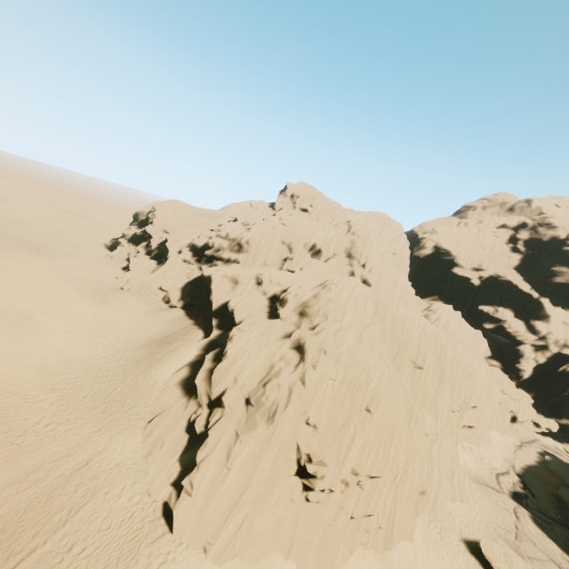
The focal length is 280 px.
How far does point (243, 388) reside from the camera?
20.1 metres

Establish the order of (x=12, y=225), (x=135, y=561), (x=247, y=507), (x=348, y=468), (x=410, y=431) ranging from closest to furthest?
1. (x=135, y=561)
2. (x=247, y=507)
3. (x=348, y=468)
4. (x=410, y=431)
5. (x=12, y=225)

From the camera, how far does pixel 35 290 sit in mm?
29875

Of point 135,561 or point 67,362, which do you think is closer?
point 135,561

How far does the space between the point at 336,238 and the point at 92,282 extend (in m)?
37.1

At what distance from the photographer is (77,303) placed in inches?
1264

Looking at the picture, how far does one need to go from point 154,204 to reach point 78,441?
58.2 metres

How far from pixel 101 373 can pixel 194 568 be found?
1613cm

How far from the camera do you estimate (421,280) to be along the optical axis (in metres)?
60.4

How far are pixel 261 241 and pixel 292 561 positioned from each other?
35255mm

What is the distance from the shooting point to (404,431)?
18.7 metres

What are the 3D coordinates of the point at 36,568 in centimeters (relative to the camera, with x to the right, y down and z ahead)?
(-1044, 1193, 1195)

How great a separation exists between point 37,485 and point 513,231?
249ft

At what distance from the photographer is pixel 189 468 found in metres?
16.4

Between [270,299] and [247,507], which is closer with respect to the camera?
[247,507]

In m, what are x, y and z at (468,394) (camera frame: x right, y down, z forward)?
(23.13, 13.83, 35.84)

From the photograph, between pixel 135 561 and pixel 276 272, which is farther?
pixel 276 272

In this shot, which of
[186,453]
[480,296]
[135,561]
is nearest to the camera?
[135,561]

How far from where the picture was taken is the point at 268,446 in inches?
662

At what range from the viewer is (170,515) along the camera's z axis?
47.9 ft

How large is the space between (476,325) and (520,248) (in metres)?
17.9

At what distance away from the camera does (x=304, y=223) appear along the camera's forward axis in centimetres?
4525

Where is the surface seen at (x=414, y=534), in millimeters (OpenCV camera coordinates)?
(9714, 18666, 21219)
